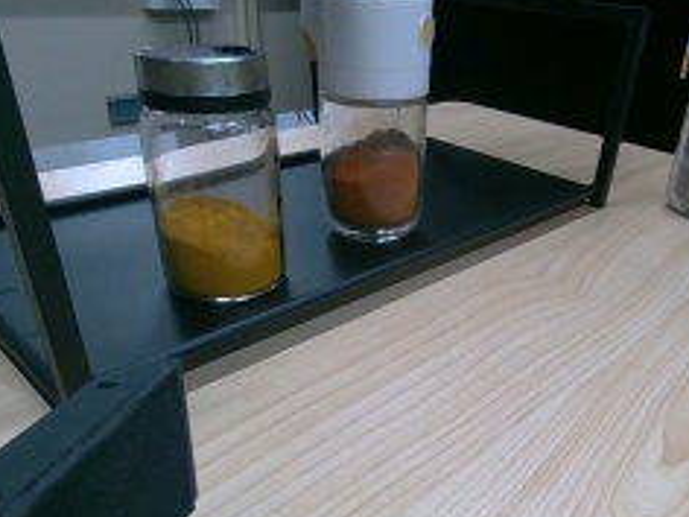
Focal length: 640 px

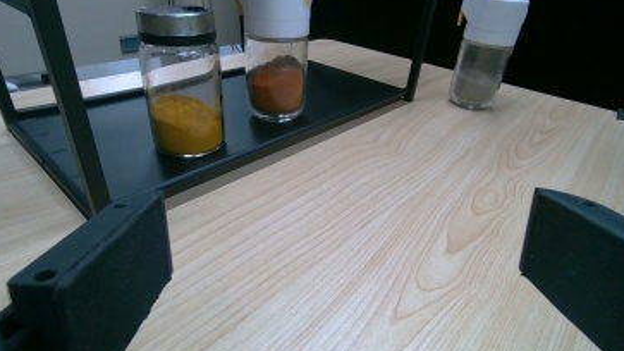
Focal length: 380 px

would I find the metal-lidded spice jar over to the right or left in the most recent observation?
left

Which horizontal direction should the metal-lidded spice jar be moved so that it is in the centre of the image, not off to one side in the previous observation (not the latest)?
right

